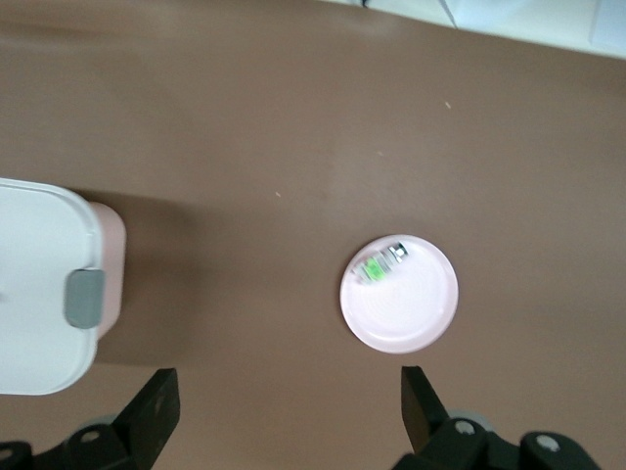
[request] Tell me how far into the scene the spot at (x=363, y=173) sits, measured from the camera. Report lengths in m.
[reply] 0.581m
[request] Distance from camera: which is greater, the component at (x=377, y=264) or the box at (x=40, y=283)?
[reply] The component
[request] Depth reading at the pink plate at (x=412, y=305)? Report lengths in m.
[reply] 0.604m
